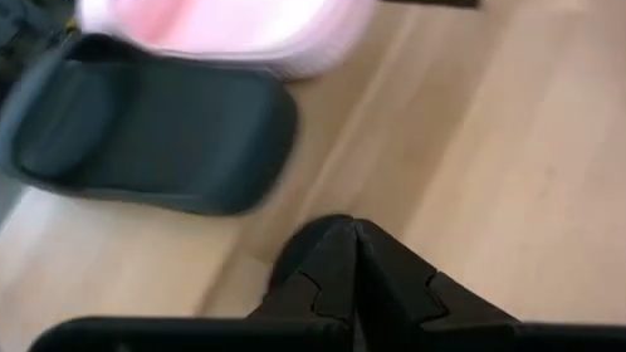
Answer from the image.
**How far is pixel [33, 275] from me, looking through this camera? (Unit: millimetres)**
~471 millimetres

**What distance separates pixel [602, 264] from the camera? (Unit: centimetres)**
~25.2 centimetres

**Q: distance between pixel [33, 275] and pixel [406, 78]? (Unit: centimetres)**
~47.4 centimetres

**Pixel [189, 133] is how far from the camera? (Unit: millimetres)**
~207 millimetres

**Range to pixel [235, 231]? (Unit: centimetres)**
~37.6 centimetres

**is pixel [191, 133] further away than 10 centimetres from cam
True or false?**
true

